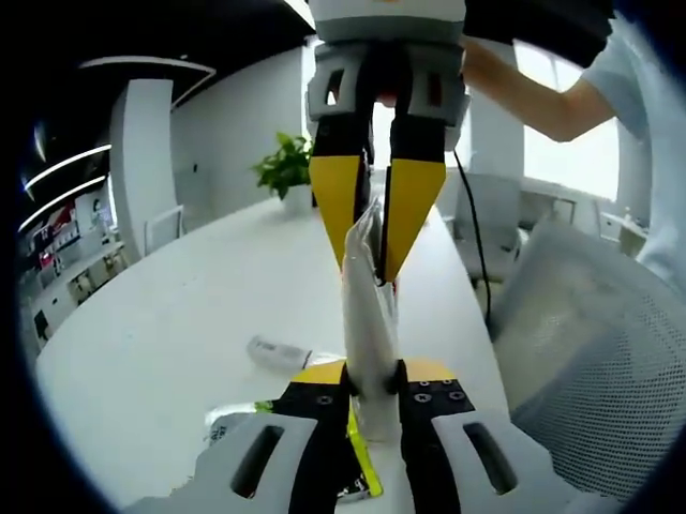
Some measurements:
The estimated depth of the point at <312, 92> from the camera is 80 mm.
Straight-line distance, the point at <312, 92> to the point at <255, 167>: 936 mm.
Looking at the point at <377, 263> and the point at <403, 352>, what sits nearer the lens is the point at <377, 263>.
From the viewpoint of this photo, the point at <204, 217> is 2434 mm away.
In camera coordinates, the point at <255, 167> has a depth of 831 mm.
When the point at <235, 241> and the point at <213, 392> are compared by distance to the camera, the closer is the point at <213, 392>.
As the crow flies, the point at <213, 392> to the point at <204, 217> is 3095 mm.
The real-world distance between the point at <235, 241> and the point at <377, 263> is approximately 729 mm.
